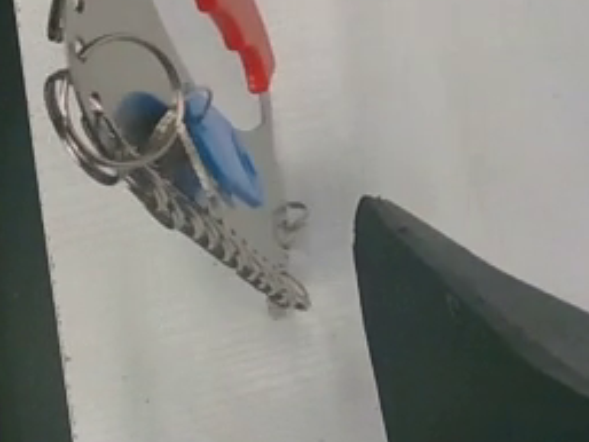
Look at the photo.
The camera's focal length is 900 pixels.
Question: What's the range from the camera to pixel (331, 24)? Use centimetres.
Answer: 37.0 cm

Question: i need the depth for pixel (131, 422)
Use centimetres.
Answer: 33.9 cm

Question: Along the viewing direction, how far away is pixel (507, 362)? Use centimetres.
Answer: 9.2 cm

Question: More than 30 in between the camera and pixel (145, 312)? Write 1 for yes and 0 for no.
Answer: 0

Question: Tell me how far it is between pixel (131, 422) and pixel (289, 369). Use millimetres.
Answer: 62 mm

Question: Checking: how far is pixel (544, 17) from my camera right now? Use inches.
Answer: 14.6 in

